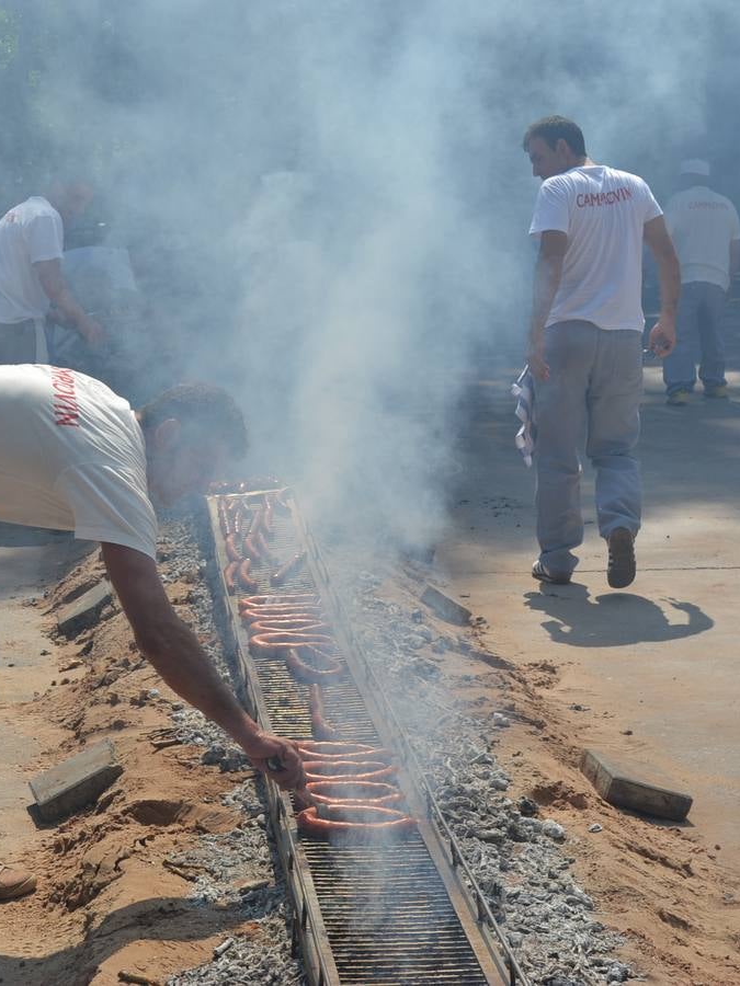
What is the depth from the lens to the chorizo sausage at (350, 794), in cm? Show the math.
Edge pixels: (299, 794), (403, 798)
Real size across the line of sight ≈ 27.2 cm
Apparent size = √((403 - 299)² + (798 - 794)²) = 104 px
Focal length ≈ 1530 px
Depth = focal length · real size / apparent size = 1530 · 27.2 / 104 = 400.2 cm
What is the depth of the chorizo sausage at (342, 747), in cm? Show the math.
Edge pixels: (295, 747), (384, 749)
Real size across the line of sight ≈ 25.0 cm
Apparent size = √((384 - 295)² + (749 - 747)²) = 89 px
Depth = focal length · real size / apparent size = 1530 · 25.0 / 89 = 429.8 cm
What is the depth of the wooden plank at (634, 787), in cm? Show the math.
Edge pixels: (579, 765), (688, 816)
Real size across the line of sight ≈ 33.7 cm
Apparent size = √((688 - 579)² + (816 - 765)²) = 120 px
Depth = focal length · real size / apparent size = 1530 · 33.7 / 120 = 429.7 cm
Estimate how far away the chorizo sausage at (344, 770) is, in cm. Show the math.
Edge pixels: (305, 770), (394, 770)
Real size across the line of sight ≈ 24.4 cm
Apparent size = 394 - 305 = 89 px
Depth = focal length · real size / apparent size = 1530 · 24.4 / 89 = 419.5 cm
